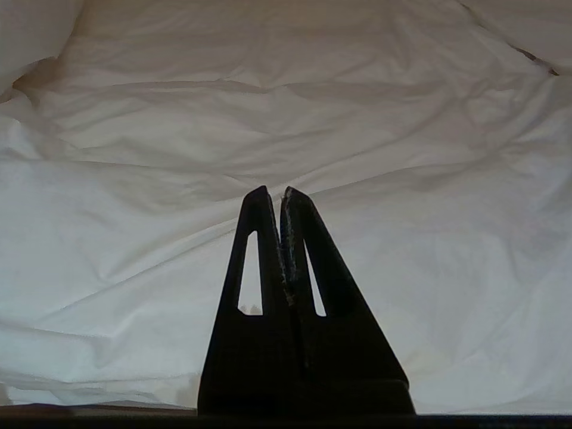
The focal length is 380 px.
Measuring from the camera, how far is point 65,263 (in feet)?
1.06

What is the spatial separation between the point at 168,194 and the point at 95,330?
145mm

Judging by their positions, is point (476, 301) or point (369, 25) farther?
point (369, 25)

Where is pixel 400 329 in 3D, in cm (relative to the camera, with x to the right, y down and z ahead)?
(9.7, 9.8, 33.9)

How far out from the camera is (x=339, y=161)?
45.5cm

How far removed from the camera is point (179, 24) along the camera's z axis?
0.85 m

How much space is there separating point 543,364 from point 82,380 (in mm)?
413

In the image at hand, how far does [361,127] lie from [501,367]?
31.7 cm

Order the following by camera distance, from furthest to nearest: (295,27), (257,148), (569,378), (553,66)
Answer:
(295,27) > (553,66) > (257,148) > (569,378)

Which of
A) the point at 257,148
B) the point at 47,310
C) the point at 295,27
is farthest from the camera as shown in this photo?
the point at 295,27

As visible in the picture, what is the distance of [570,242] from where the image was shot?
1.307 feet

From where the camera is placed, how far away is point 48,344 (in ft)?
0.99

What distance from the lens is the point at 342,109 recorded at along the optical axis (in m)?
0.56

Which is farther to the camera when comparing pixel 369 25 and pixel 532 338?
pixel 369 25

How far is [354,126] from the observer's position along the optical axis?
0.53 metres

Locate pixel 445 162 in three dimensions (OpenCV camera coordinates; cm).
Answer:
(19.5, -6.4, 49.5)

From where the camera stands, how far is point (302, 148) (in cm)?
49.7

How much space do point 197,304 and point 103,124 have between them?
319mm

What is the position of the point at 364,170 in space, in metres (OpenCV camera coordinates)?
(0.088, -0.051, 0.453)

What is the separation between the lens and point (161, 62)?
0.69m

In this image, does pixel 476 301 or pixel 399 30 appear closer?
pixel 476 301

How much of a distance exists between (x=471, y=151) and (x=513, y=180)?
107 millimetres

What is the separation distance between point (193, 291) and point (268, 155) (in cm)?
22.6
